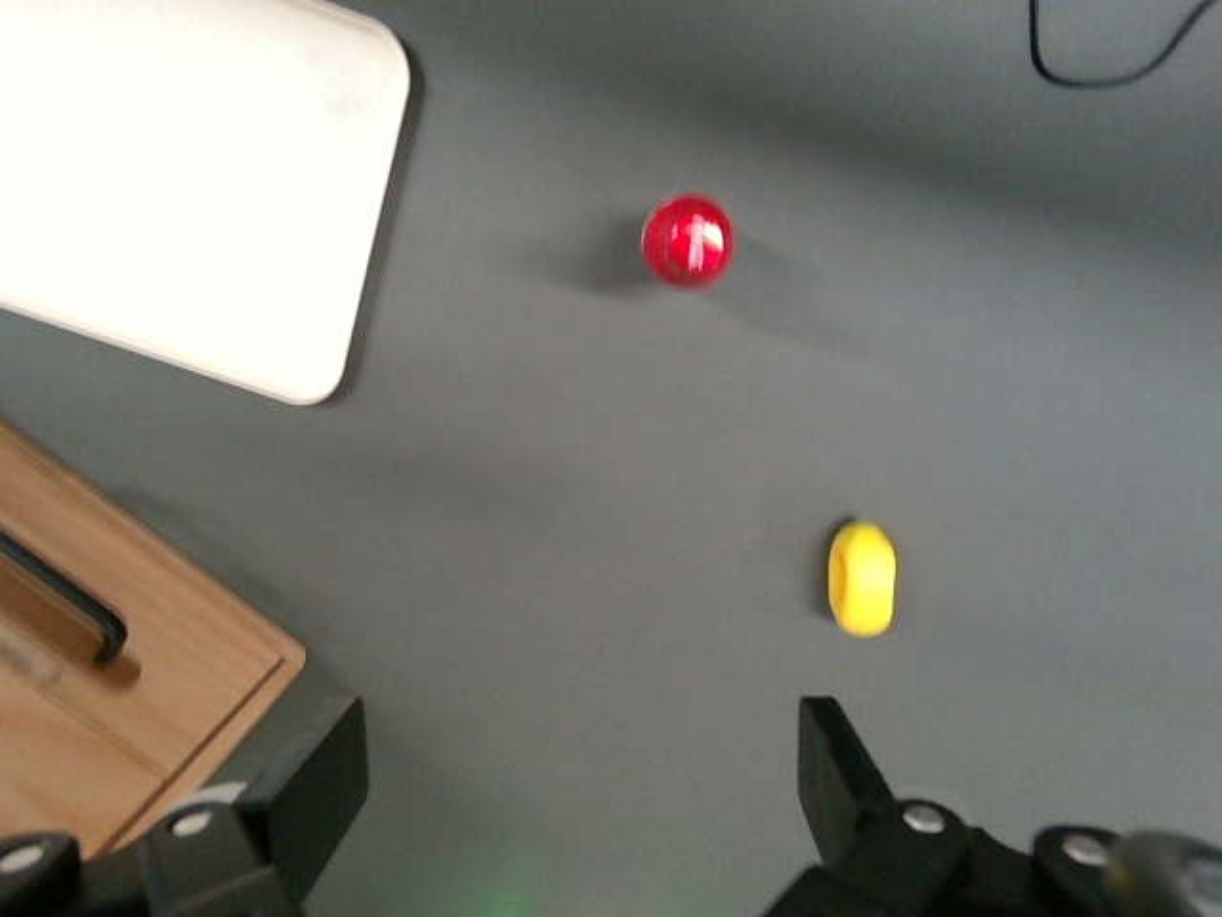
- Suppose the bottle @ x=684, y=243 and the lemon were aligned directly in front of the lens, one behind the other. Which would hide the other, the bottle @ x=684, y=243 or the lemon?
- The bottle
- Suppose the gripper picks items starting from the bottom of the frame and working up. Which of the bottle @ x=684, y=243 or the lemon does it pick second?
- The bottle
